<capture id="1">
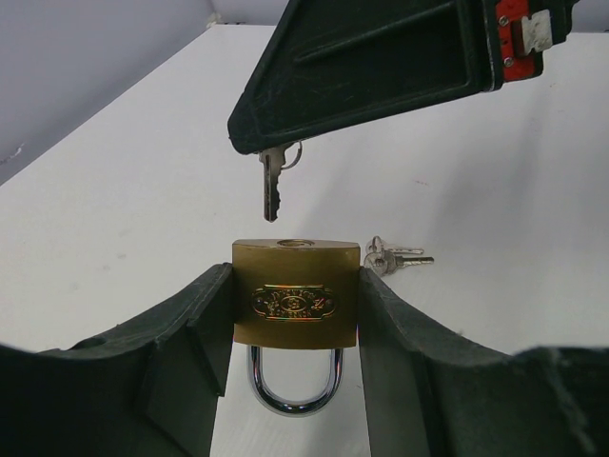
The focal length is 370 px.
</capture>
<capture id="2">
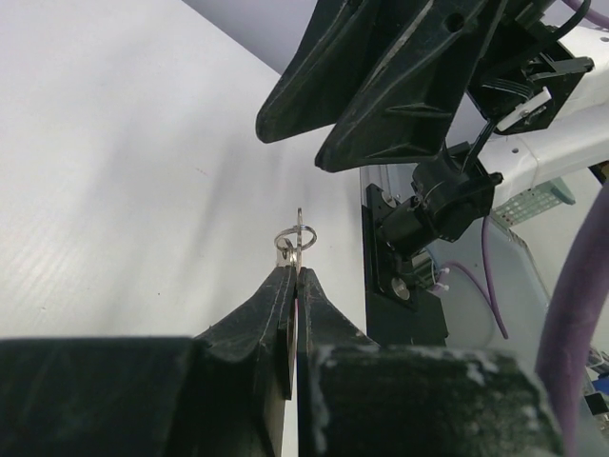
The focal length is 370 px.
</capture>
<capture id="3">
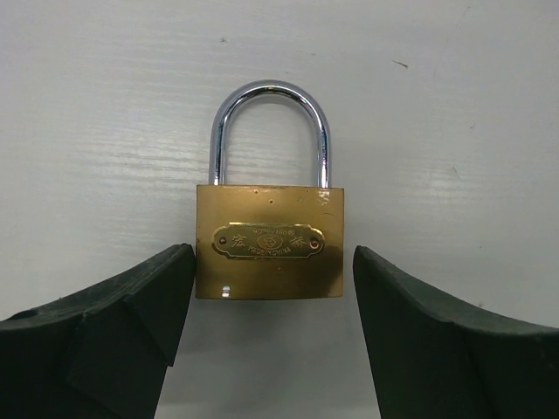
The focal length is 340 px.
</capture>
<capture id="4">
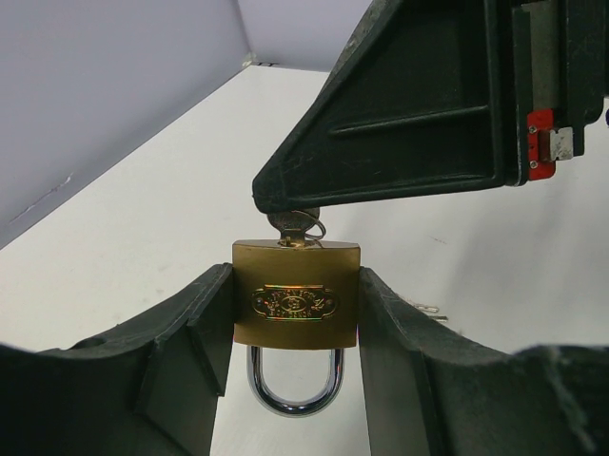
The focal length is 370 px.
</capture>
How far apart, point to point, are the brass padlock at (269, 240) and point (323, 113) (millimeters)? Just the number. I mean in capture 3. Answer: 71
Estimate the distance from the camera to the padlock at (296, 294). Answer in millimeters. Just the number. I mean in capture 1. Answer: 135
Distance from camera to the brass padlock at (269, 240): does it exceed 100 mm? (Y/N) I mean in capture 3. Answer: Y
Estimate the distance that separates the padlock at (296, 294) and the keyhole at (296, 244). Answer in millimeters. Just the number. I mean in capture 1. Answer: 21
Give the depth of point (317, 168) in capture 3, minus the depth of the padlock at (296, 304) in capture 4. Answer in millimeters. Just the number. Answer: 36
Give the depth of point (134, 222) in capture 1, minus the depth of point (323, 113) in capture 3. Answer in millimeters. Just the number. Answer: 204
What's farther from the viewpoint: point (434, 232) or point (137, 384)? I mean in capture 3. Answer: point (434, 232)
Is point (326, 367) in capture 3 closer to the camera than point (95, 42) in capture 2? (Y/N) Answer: Y
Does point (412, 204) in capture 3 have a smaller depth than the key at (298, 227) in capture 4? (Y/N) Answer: N
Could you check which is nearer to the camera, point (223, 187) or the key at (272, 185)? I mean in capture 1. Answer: key at (272, 185)
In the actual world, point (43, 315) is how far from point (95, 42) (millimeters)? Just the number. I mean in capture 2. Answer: 285
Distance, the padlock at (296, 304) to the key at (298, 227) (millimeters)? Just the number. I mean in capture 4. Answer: 28
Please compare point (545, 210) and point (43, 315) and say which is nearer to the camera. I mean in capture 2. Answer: point (43, 315)
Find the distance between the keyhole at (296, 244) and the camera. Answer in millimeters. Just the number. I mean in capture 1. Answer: 147
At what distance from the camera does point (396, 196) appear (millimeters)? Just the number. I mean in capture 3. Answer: 176
